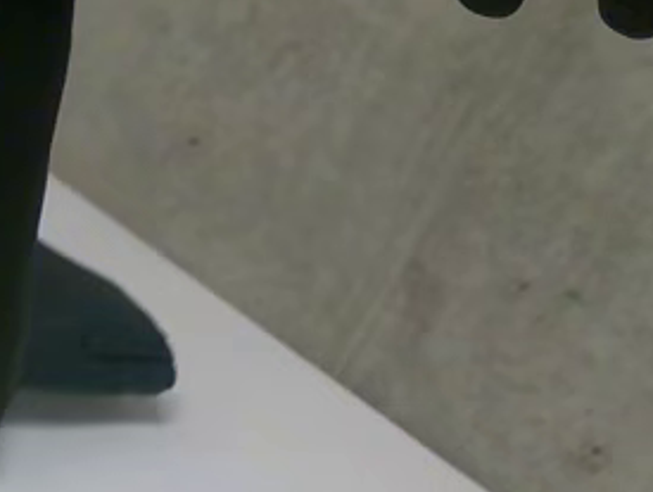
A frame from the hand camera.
camera depth of the spot at x=307, y=414 ... 27.3 inches
nearer item, the spot at x=79, y=226 vs the spot at x=390, y=483 ... the spot at x=390, y=483
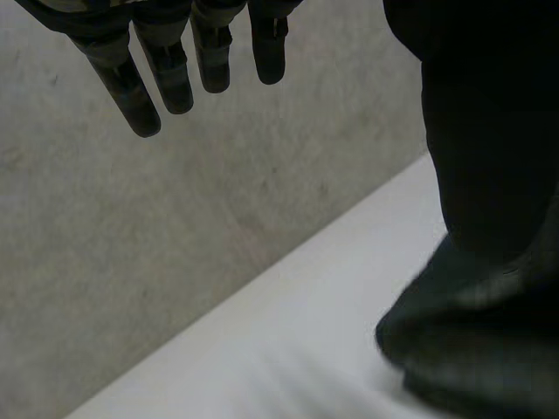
camera depth of the spot at x=97, y=357 ... 23.4 inches
nearer item, the spot at x=233, y=359 vs the spot at x=157, y=304 ... the spot at x=233, y=359
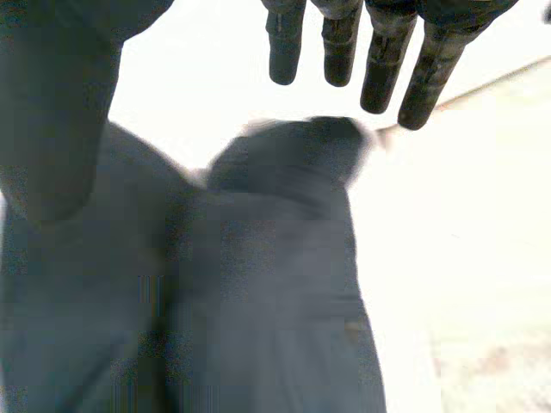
camera depth of the spot at x=405, y=221 ... 30.9 inches
nearer item, the spot at x=471, y=113 vs the spot at x=529, y=165 ... the spot at x=529, y=165
